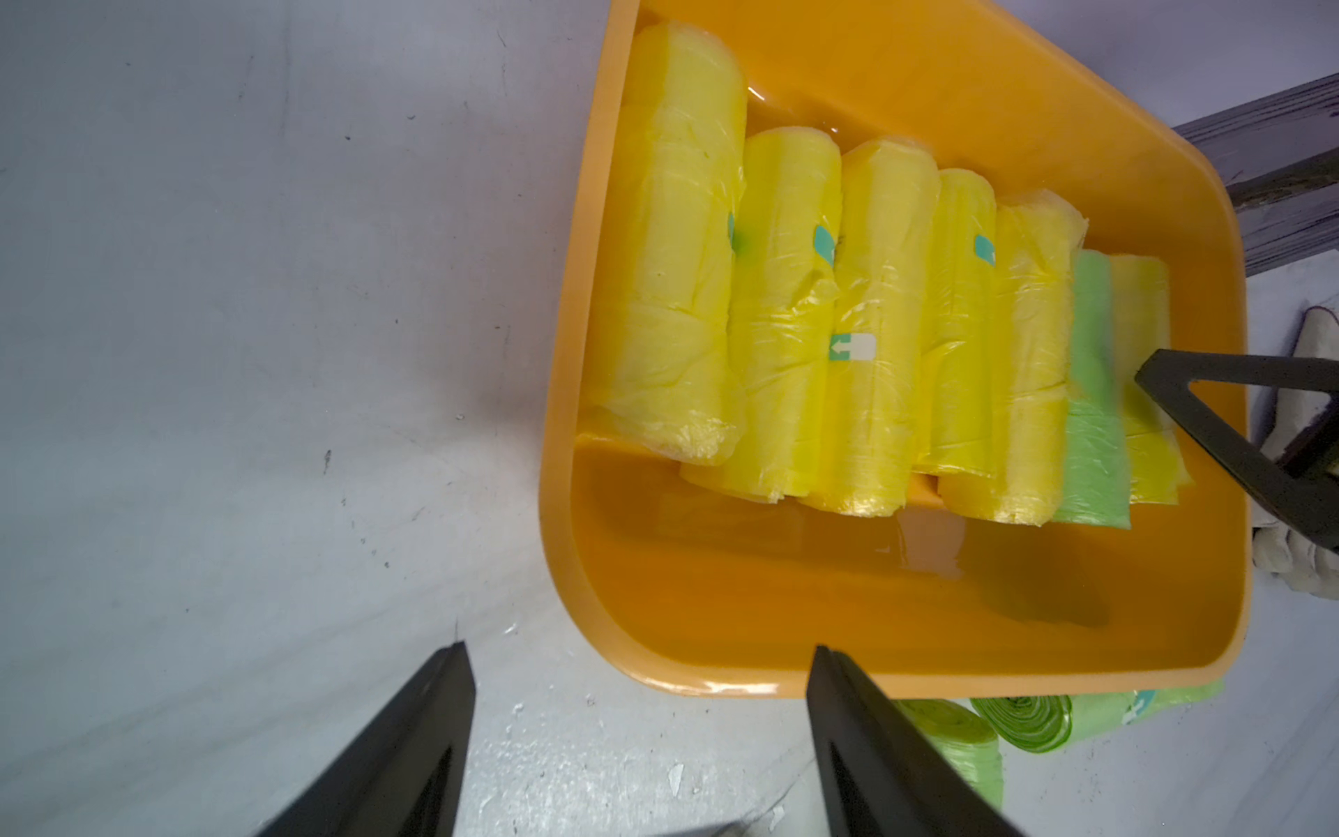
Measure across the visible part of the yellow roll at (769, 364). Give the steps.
True size ≈ 13.0 cm
Edge pixels: (744, 495), (816, 129)
Apparent size = √((816 − 744)² + (495 − 129)²) = 373 px
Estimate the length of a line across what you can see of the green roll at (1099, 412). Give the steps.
True size ≈ 12.8 cm
Edge pixels: (1091, 524), (1111, 273)
Apparent size = √((1111 − 1091)² + (524 − 273)²) = 252 px
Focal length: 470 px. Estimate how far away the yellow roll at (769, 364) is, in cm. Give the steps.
Distance from the camera = focal length × true size ÷ apparent size = 470 × 13.0 ÷ 373 = 16.4 cm
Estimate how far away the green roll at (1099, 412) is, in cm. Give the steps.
Distance from the camera = focal length × true size ÷ apparent size = 470 × 12.8 ÷ 252 = 23.9 cm
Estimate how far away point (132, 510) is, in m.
0.14
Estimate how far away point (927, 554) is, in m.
0.25
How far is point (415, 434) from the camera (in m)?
0.17
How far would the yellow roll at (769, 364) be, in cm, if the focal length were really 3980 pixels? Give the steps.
Distance from the camera = focal length × true size ÷ apparent size = 3980 × 13.0 ÷ 373 = 138.7 cm
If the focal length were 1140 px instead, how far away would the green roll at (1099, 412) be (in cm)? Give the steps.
Distance from the camera = focal length × true size ÷ apparent size = 1140 × 12.8 ÷ 252 = 57.9 cm
